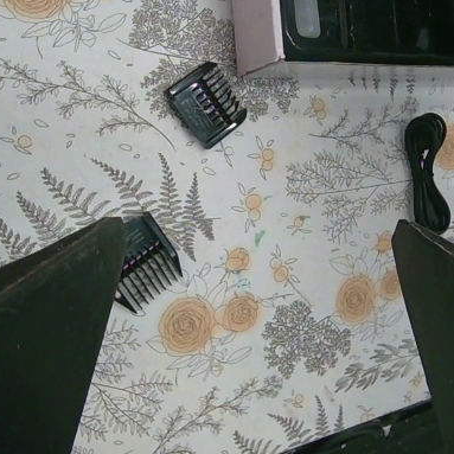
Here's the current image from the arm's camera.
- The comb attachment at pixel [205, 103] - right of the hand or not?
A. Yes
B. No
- B
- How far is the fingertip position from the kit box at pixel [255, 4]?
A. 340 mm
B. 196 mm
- B
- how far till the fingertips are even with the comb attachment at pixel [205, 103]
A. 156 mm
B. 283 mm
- A
